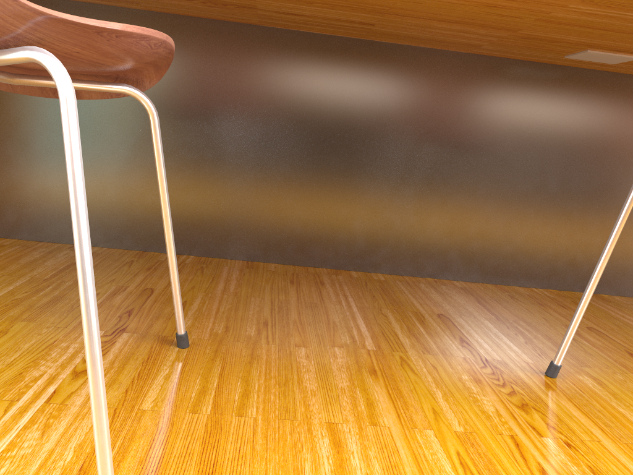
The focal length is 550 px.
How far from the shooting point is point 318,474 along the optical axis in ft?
1.76

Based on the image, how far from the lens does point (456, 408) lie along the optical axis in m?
0.71

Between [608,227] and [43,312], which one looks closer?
[43,312]

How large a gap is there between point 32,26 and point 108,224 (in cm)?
95

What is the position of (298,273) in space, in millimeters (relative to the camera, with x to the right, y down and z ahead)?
(-42, 86, 1299)

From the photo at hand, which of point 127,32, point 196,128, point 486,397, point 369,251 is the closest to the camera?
point 127,32

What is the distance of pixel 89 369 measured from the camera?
1.41 ft

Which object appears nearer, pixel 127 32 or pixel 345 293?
pixel 127 32

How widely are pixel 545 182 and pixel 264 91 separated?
0.73 m

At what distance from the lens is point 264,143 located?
1.31m

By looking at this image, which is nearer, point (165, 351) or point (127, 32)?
point (127, 32)

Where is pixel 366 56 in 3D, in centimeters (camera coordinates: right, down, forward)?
(12, -43, 129)

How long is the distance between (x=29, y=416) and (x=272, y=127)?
879 millimetres

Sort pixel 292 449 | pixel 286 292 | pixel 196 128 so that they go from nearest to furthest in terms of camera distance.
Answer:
pixel 292 449, pixel 286 292, pixel 196 128

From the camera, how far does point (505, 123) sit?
1341mm

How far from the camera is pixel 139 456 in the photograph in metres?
0.53

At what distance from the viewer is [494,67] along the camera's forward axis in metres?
1.31

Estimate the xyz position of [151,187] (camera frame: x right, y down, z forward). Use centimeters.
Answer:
(-39, -12, 131)

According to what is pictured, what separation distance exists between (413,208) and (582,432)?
76 centimetres

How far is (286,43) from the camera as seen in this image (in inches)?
50.1

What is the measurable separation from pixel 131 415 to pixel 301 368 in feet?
0.82

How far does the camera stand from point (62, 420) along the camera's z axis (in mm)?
576

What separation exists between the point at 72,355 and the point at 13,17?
1.51 feet
